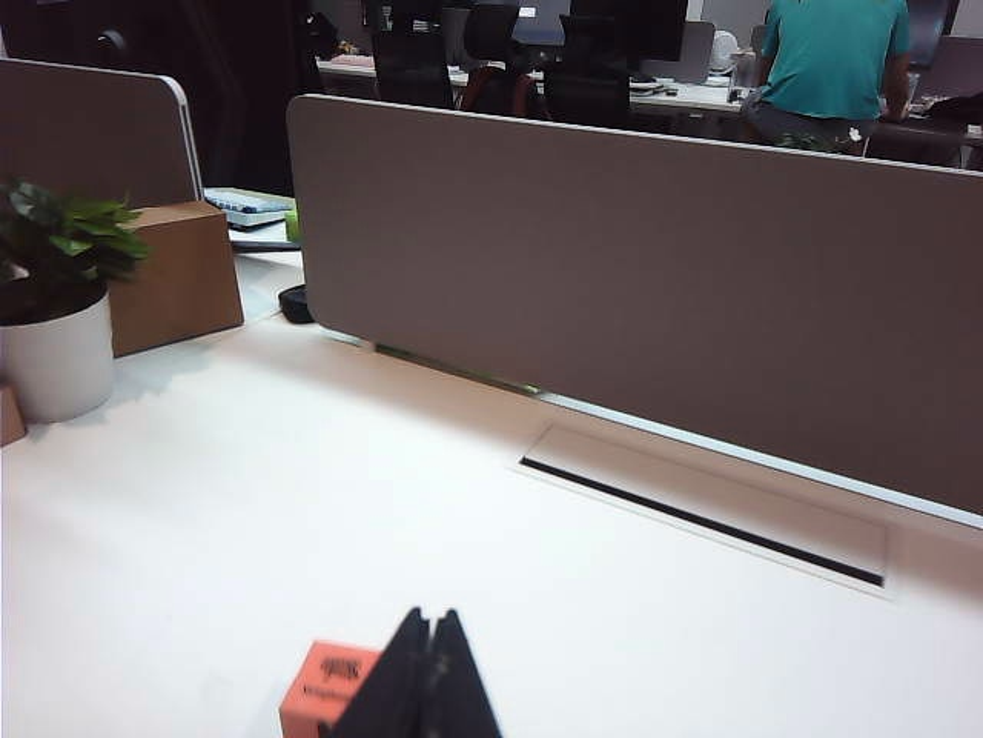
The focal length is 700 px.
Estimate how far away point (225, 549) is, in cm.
65.2
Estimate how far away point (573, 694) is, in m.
0.529
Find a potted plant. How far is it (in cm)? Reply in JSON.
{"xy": [52, 308], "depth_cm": 82.7}
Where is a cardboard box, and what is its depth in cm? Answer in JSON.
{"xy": [177, 279], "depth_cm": 97.8}
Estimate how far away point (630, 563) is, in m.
0.649
